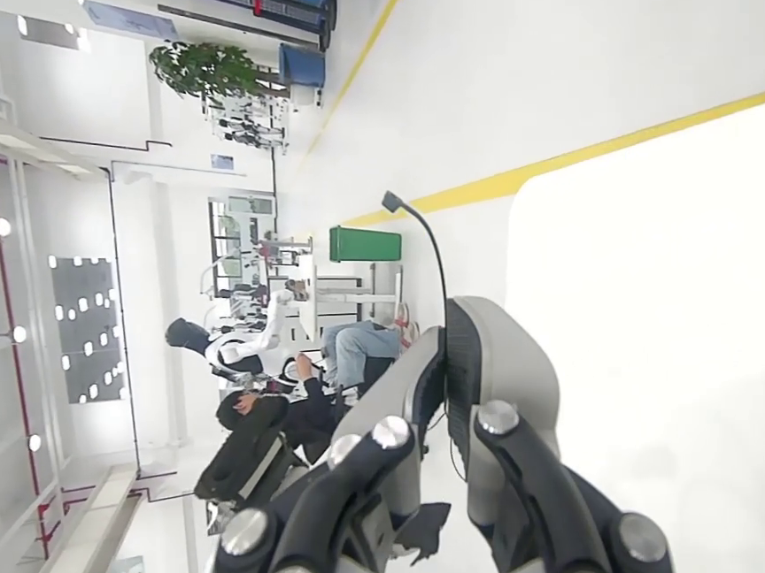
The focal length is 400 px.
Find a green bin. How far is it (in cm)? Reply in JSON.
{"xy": [348, 244], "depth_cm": 257.9}
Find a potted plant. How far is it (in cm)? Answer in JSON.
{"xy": [210, 72], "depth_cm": 442.5}
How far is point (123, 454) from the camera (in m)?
6.102
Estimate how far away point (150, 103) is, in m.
5.621
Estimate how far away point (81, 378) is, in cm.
579.2
